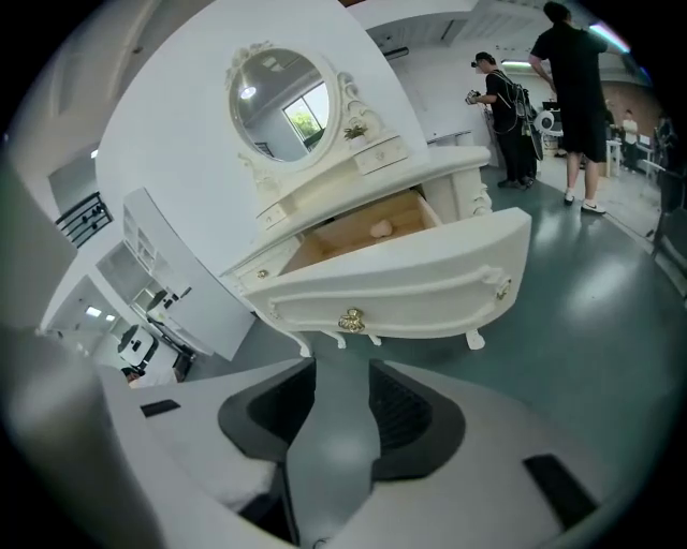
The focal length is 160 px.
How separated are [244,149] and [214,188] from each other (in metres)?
0.357

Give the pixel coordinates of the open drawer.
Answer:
(397, 284)

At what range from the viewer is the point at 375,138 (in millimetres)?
481

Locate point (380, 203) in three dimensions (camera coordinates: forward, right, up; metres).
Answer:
(0.357, 0.086, 0.175)

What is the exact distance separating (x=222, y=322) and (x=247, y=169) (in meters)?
1.432

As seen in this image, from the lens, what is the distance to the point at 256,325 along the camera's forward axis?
1607 millimetres

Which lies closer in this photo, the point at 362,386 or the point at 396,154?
the point at 396,154

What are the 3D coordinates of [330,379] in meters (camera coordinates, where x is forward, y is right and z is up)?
(0.792, -0.075, -0.553)

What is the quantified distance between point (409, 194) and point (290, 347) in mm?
1217

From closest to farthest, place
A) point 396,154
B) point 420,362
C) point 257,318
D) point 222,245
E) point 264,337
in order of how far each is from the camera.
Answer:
point 396,154
point 420,362
point 222,245
point 264,337
point 257,318

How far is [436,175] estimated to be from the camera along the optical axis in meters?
0.248

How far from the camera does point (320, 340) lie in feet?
3.337

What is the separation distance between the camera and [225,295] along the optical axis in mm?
1477

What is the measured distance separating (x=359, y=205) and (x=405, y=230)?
0.446 feet

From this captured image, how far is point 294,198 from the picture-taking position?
2.364 ft

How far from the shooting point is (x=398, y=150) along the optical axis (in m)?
0.443

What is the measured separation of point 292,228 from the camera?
0.402 meters

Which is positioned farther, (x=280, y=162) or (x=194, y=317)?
(x=194, y=317)
